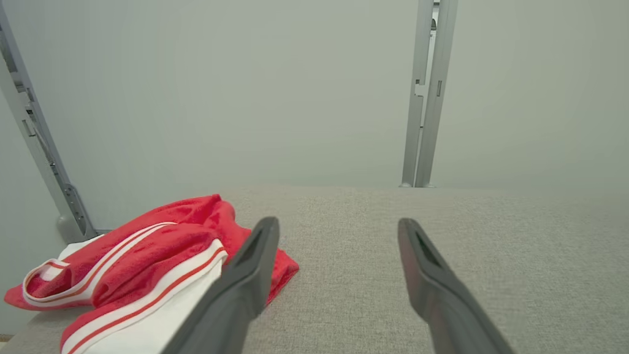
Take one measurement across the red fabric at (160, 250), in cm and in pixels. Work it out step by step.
Actual size ≈ 19.6 cm
Endpoints: (44, 310), (234, 212)
Size in the image = sqrt((234 - 44)^2 + (310 - 212)^2) = 214 px
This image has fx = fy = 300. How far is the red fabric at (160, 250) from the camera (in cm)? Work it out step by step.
Depth = focal length * actual size / size in the image = 300 * 19.6 / 214 = 27.5 cm
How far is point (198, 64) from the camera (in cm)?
70.4
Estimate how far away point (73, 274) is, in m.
0.238
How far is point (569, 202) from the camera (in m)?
0.433
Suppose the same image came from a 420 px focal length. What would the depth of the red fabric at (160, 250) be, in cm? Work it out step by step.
Depth = focal length * actual size / size in the image = 420 * 19.6 / 214 = 38.5 cm
